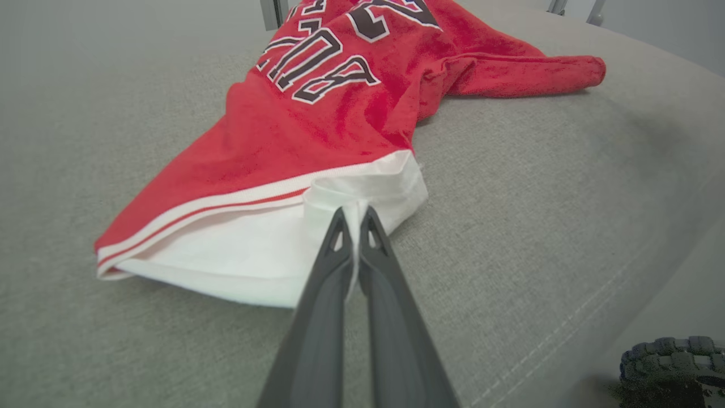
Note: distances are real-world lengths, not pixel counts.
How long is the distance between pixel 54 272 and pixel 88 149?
9.9cm

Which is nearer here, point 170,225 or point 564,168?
point 170,225

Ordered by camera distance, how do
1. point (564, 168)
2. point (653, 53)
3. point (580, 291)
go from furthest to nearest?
point (653, 53)
point (564, 168)
point (580, 291)

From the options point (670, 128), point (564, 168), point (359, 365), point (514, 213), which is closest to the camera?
point (359, 365)

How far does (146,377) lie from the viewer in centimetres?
11.2

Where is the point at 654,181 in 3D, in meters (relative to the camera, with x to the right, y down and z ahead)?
(0.213, -0.013, 0.194)

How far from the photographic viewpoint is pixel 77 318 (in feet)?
0.397

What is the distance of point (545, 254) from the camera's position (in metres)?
0.153

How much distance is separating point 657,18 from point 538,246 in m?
1.400

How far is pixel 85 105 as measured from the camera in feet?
0.751

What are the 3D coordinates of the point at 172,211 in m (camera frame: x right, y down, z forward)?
(-0.092, 0.006, 0.133)

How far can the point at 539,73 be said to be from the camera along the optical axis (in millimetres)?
242

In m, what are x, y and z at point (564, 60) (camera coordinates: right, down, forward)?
(0.183, -0.126, 0.244)

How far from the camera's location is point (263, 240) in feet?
0.437

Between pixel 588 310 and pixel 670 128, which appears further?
pixel 670 128

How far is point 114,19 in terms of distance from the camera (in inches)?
19.76

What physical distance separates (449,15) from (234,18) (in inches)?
21.91

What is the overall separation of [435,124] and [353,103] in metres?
0.068

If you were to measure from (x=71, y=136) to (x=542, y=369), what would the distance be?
334mm

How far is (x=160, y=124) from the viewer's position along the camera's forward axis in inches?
8.10

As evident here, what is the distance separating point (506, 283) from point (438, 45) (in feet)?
0.630

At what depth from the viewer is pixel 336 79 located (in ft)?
0.658

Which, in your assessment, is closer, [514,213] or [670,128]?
[514,213]
